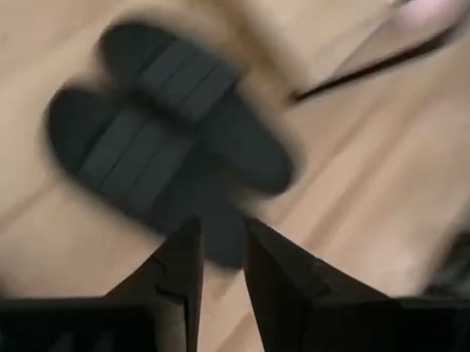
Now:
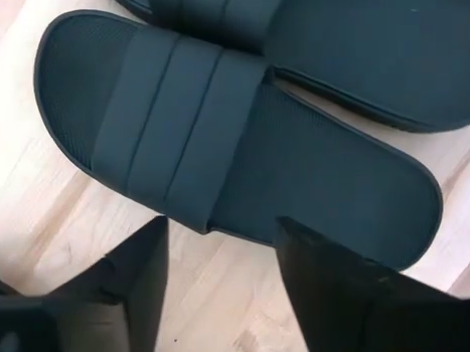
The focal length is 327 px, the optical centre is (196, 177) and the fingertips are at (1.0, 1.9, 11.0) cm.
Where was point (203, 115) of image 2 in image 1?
[154, 161]
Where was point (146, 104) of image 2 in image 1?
[122, 147]
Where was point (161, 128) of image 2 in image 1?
[129, 161]
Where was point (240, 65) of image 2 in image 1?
[177, 139]
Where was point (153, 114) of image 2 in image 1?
[125, 153]
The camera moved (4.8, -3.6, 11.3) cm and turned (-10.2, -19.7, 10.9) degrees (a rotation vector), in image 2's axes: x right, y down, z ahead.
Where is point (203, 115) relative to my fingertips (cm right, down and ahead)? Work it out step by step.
Match in image 1: (154, 161)
Lens distortion: small
Without the rotation = (154, 161) rotated by (10.2, 19.7, -10.9) degrees = (260, 98)
Shift in x = 260 - 203 = 57 px
Pixels from centre = 260 - 196 = 64 px
Depth = (focal length × move right - pixels from centre × move ahead) / shift = (327 × 4.8 - 64 × 11.3) / 57 = (1569.6 - 723.2) / 57 = 846.4 / 57 = 14.8 cm
Right of the camera = (x - centre x) × depth / focal length = (203 - 196) × 14.8 / 327 = 0.3 cm
Down from the camera = (y - centre y) × depth / focal length = (115 - 177) × 14.8 / 327 = -2.8 cm
Offset = (right, down, depth) - fingertips = (0.3, -2.8, 14.8) - (1.0, 1.9, 11.0) = (-0.7, -4.7, 3.8) cm
Between the fingers? no
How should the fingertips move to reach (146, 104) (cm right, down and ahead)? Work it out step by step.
Match in image 1: (122, 147)
Lens distortion: small
Without the rotation = (122, 147) rotated by (10.2, 19.7, -10.9) degrees = (225, 92)
Shift in x = 225 - 146 = 79 px
Pixels from centre = 225 - 196 = 29 px
Depth = (focal length × move right - pixels from centre × move ahead) / shift = (327 × 4.8 - 29 × 11.3) / 79 = (1569.6 - 327.7) / 79 = 1241.9 / 79 = 15.7 cm
Right of the camera = (x - centre x) × depth / focal length = (146 - 196) × 15.7 / 327 = -2.4 cm
Down from the camera = (y - centre y) × depth / focal length = (104 - 177) × 15.7 / 327 = -3.5 cm
Offset = (right, down, depth) - fingertips = (-2.4, -3.5, 15.7) - (1.0, 1.9, 11.0) = (-3.4, -5.4, 4.7) cm
Between the fingers? no
